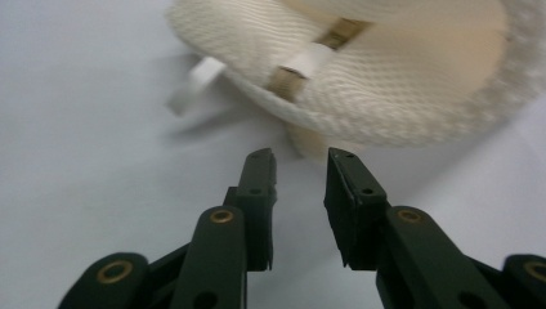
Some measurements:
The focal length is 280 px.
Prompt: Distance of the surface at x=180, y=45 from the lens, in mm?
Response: 172 mm

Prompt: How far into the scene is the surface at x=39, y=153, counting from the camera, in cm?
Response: 12.9 cm

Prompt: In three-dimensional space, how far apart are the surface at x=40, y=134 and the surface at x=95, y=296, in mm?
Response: 119 mm

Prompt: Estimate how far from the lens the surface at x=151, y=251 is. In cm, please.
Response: 12.3 cm

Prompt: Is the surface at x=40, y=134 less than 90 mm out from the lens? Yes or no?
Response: no

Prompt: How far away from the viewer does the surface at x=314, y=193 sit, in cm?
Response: 15.3 cm

